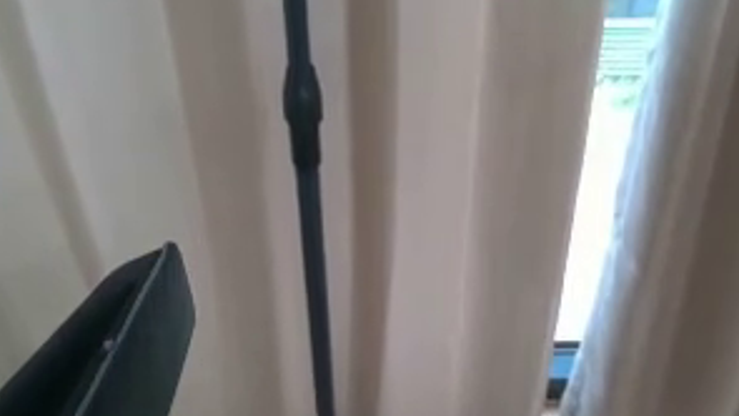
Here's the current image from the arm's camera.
Need depth of the surface at 414,304 from the camera.
[A] 549mm [B] 1130mm [C] 267mm
[B]
Along the viewing direction, how far away is the surface at 574,301?
[A] 1264mm [B] 2024mm
[A]
How far is the surface at 186,149 away from the surface at 364,384?
[A] 932mm [B] 433mm
[B]
Compute the depth of the surface at 364,384 in camera coordinates.
[A] 3732mm [B] 1220mm [C] 2134mm
[B]
How far do you reckon the surface at 722,312 is from the surface at 159,154?
[A] 175mm [B] 799mm [C] 374mm
[B]
The surface at 96,83 vs the surface at 722,312, which is nearer the lens?
[A] the surface at 96,83 [B] the surface at 722,312
[A]
Camera distance of the surface at 186,149?
[A] 253mm [B] 516mm [C] 1053mm
[C]
